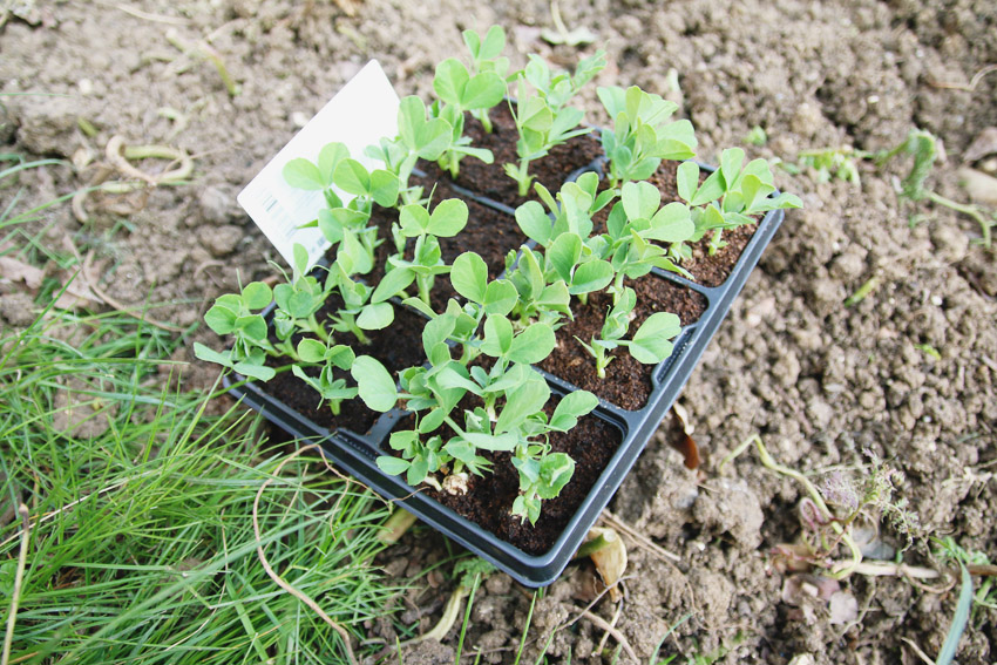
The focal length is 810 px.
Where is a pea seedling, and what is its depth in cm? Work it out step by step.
Position in the image: (548, 112)
Edges: (519, 192), (599, 51)
Span in the image = √((599 - 519)² + (192 - 51)²) = 162 px
True span ≈ 6.9 cm
Distance from the camera = focal length × true span / span in the image = 810 × 6.9 / 162 = 34.5 cm
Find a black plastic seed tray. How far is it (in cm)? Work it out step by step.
Position in the image: (619, 418)
Edges: (371, 488), (779, 221)
Span in the image = √((779 - 371)² + (488 - 221)²) = 488 px
True span ≈ 19.1 cm
Distance from the camera = focal length × true span / span in the image = 810 × 19.1 / 488 = 31.7 cm
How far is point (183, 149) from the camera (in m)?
0.436
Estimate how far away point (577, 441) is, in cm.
31.1
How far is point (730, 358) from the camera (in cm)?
38.5
